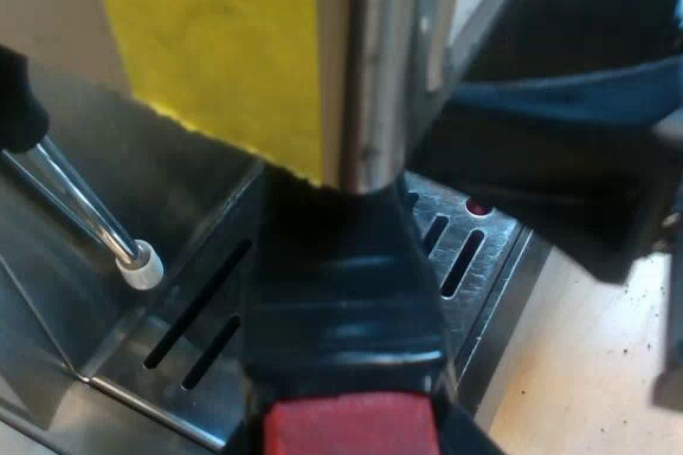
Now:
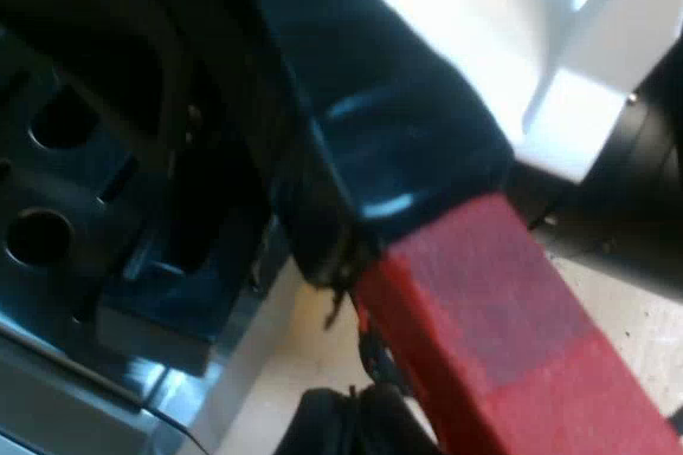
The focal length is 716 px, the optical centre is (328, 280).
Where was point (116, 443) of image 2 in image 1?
out of view
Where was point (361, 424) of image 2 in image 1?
on the gripper
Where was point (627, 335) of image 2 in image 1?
out of view
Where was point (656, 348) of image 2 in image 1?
out of view
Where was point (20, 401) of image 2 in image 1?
out of view
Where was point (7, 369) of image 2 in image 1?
out of view
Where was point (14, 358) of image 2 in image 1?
out of view
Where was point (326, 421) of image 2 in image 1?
on the gripper
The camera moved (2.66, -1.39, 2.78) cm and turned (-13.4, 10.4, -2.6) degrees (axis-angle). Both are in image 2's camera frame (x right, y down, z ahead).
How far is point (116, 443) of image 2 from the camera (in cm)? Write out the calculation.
Match in image 1: out of view, so can't triangulate
Estimated depth ≈ 20.1 cm
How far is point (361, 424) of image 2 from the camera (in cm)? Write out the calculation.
Match in image 1: it moves with the camera, so can't triangulate
Estimated depth ≈ 10.0 cm
